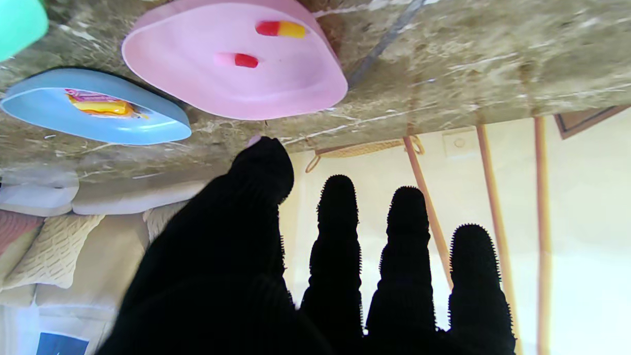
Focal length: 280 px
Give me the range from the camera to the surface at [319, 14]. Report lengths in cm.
17.4 centimetres
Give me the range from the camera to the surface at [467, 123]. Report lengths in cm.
37.8 centimetres
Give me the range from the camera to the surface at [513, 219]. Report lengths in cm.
36.9 centimetres
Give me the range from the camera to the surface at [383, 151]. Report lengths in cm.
45.5 centimetres
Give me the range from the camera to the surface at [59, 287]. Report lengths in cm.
62.2 centimetres
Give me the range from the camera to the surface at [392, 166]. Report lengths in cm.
44.8 centimetres
